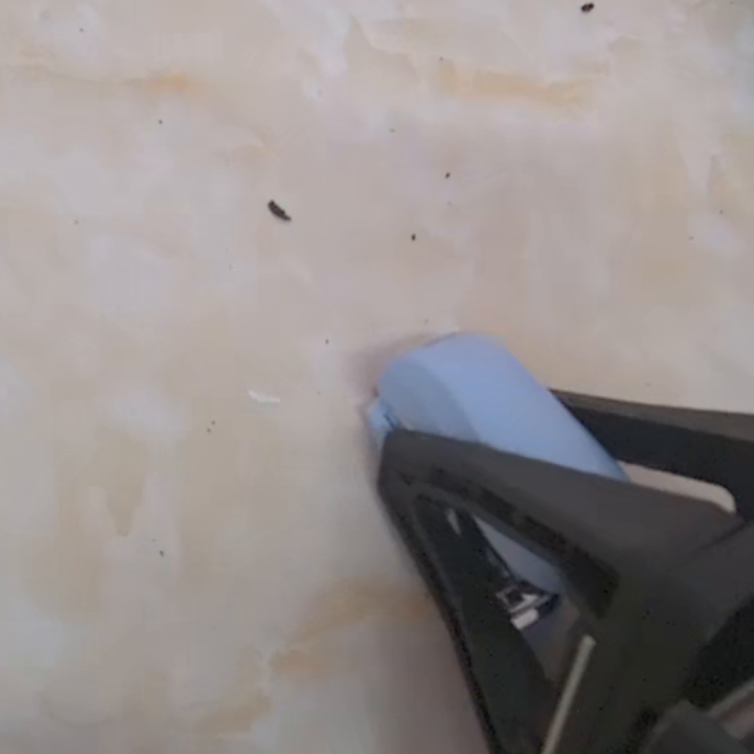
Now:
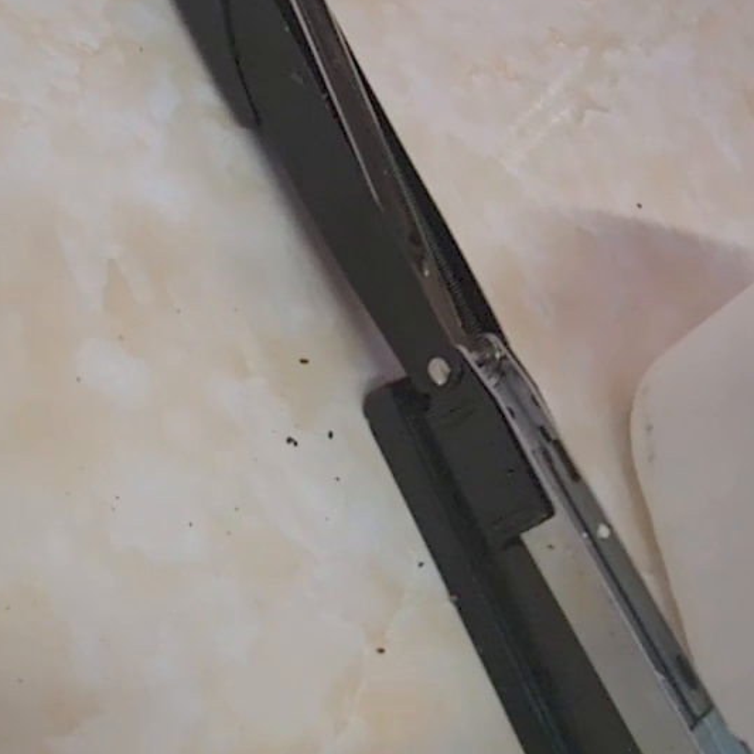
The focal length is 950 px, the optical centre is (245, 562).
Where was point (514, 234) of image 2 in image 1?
out of view
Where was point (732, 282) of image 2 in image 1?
out of view
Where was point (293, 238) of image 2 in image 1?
out of view
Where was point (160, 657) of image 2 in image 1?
hidden
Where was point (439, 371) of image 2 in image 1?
out of view
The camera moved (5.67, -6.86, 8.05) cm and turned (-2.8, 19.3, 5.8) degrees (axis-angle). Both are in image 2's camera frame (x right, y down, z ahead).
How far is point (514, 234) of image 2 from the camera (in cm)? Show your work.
Match in image 1: out of view, so can't triangulate
Depth by eye ~ 30.4 cm
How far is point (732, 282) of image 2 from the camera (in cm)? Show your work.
Match in image 1: out of view, so can't triangulate
Depth by eye ~ 37.1 cm
